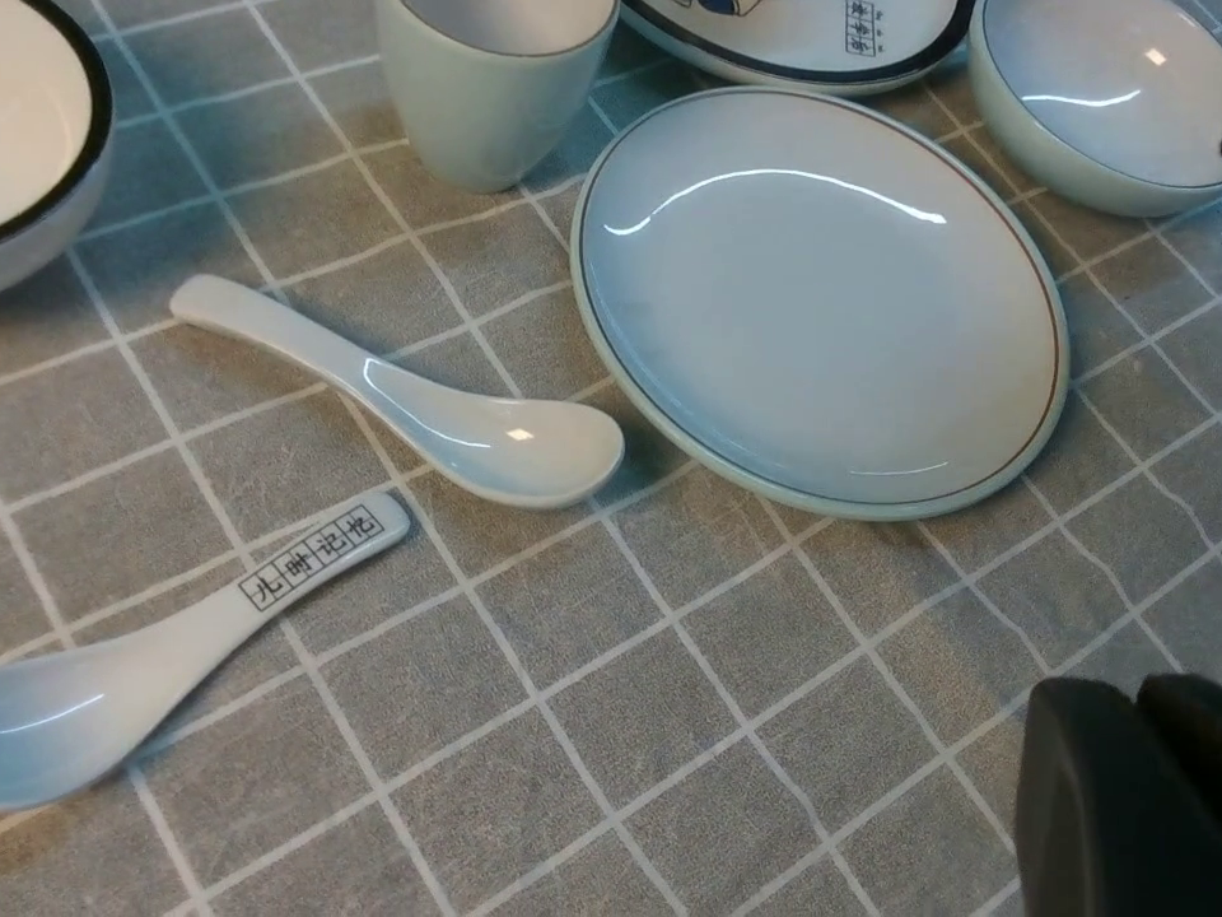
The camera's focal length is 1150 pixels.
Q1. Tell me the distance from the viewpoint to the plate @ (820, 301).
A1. 0.415 metres

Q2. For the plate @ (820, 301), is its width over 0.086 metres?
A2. Yes

